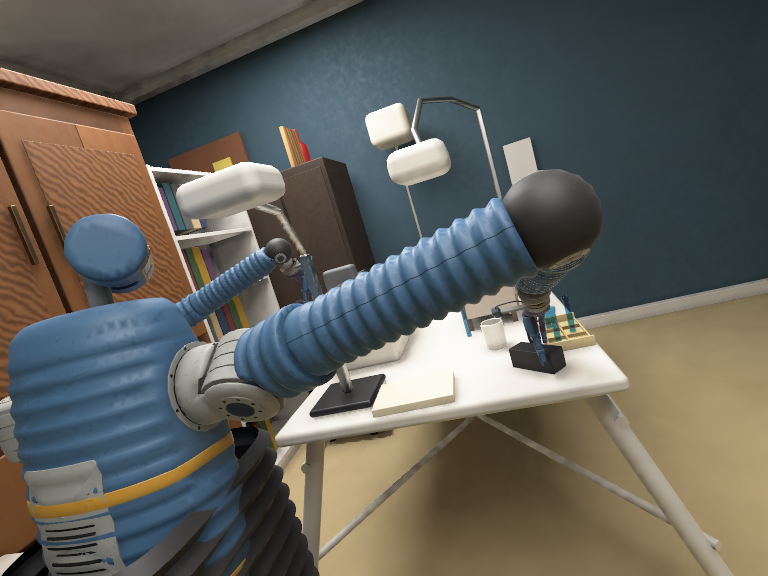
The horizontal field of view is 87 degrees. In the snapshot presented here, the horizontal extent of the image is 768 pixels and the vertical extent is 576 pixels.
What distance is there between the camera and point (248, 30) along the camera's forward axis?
126.46 inches

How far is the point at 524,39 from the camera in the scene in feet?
9.62

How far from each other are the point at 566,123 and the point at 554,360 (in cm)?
258.3

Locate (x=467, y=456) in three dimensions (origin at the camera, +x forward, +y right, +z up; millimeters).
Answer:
(2066, 425, -857)

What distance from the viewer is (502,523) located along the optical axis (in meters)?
1.59

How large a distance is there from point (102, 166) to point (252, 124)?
2049mm

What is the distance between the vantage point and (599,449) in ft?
6.01

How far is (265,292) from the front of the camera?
285.1 centimetres

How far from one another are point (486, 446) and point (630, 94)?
8.579 feet

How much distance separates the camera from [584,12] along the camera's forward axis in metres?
2.82

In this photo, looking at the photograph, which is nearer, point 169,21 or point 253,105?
point 169,21

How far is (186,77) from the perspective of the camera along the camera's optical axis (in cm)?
344.6

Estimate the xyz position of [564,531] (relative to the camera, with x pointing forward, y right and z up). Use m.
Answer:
(1.469, 0.652, -0.880)

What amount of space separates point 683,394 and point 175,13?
12.625 feet

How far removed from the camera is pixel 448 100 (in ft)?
7.62

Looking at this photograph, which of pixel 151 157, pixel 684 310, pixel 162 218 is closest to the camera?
pixel 162 218

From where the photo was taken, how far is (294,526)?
0.89 m

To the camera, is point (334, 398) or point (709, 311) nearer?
point (334, 398)

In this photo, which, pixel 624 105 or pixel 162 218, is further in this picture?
pixel 624 105

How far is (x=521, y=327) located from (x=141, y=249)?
117.0 cm

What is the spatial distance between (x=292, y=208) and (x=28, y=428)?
2.38 metres

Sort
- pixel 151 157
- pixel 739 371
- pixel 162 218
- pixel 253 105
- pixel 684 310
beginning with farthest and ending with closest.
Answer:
pixel 151 157, pixel 253 105, pixel 684 310, pixel 739 371, pixel 162 218

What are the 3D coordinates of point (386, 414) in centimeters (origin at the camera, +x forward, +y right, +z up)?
(106.1, 0.7, -33.1)
